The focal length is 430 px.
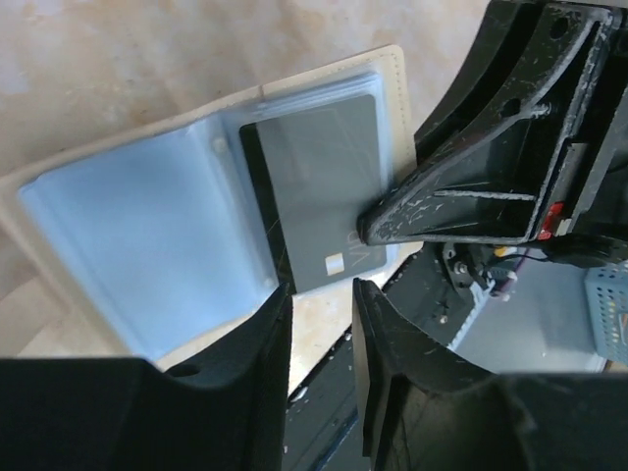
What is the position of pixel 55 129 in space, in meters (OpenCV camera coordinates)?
(-0.119, -0.049, 0.197)

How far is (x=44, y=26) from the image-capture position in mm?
191

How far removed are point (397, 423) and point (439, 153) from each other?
135mm

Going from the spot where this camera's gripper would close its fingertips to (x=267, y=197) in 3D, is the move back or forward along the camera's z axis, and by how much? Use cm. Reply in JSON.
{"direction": "forward", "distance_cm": 2.2}

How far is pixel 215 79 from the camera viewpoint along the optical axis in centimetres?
24.6

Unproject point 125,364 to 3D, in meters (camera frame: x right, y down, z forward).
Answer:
(-0.016, 0.011, 0.036)

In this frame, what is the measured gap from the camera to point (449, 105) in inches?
7.68

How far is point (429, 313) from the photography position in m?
0.399

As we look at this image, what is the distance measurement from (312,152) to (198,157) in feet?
0.141

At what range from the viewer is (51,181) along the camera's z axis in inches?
5.73

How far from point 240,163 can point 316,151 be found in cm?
3.0

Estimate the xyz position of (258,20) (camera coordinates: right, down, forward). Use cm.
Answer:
(-3.4, -13.3, 26.1)

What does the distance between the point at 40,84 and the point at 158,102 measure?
53 mm

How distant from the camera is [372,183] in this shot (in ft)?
0.600

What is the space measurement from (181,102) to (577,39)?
18.9cm

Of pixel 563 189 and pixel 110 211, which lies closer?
pixel 110 211

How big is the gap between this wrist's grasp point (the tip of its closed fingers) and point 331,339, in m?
0.187

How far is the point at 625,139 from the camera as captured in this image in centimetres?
18.9

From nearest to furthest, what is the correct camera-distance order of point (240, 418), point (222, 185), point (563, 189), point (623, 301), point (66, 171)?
point (240, 418)
point (66, 171)
point (222, 185)
point (563, 189)
point (623, 301)

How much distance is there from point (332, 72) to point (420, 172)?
0.188 ft

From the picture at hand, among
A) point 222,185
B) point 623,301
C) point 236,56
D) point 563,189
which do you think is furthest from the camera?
point 623,301

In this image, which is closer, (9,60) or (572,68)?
(572,68)

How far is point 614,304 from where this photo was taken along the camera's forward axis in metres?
0.668

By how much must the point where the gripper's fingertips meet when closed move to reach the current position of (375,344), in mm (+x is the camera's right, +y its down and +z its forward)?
(9, 6, -52)

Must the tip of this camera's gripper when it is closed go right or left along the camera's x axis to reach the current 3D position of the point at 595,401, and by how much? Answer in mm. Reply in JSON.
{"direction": "right", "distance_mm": 17}

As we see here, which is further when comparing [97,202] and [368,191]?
[368,191]

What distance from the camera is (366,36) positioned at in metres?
0.323
